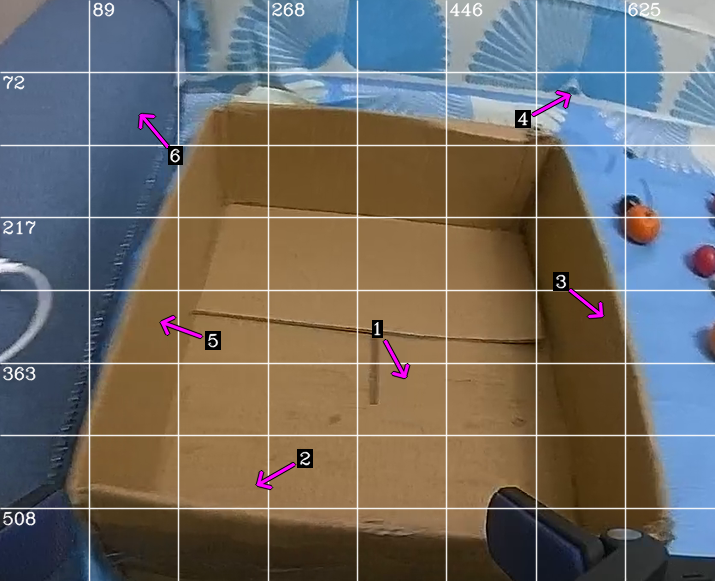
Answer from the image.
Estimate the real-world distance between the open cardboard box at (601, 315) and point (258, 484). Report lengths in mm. It comes to 239 millimeters.
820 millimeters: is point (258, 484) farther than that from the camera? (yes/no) no
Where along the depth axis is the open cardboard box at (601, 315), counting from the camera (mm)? Somewhere near 384 millimeters.
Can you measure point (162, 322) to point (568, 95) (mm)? I get 618 millimeters.
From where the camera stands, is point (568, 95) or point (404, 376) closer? I'd say point (404, 376).
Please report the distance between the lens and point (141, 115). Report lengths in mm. I'd say 545 millimeters.
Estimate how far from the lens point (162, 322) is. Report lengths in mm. 388 millimeters from the camera.
